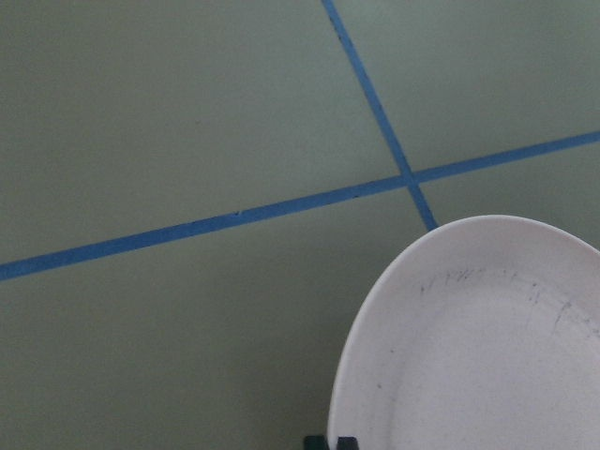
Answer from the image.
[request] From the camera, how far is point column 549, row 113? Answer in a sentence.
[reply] The distance between the lens and point column 549, row 113 is 39.0 centimeters.
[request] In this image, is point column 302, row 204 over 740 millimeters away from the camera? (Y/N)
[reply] N
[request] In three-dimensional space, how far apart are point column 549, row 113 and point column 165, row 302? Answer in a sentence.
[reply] The 3D distance between point column 549, row 113 and point column 165, row 302 comes to 36.2 centimeters.
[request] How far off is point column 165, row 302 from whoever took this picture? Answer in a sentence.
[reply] From the viewpoint of this photo, point column 165, row 302 is 26.0 centimeters away.
